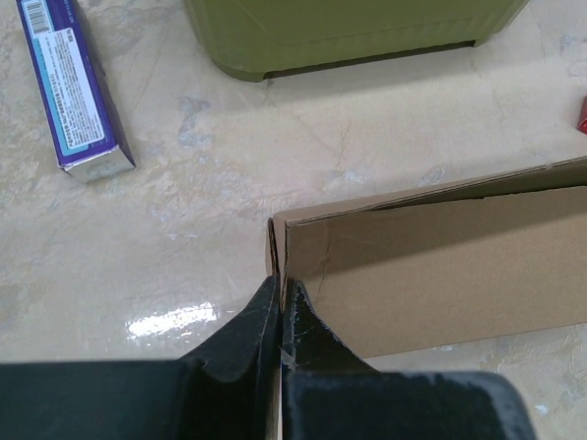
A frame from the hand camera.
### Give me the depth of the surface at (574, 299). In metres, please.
The distance from the camera to the surface at (574, 299) is 0.159 m.

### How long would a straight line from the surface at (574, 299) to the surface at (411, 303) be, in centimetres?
In the real scene, the surface at (574, 299) and the surface at (411, 303) are separated by 7.2 cm, point to point.

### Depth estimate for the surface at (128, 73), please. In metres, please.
Relative to the camera, the surface at (128, 73) sits at a depth of 0.387 m.

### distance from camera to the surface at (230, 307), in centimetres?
Relative to the camera, the surface at (230, 307) sits at a depth of 32.3 cm.

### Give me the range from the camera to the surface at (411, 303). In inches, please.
In camera coordinates, the surface at (411, 303) has a depth of 6.2 in.

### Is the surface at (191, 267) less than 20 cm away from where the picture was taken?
Nope

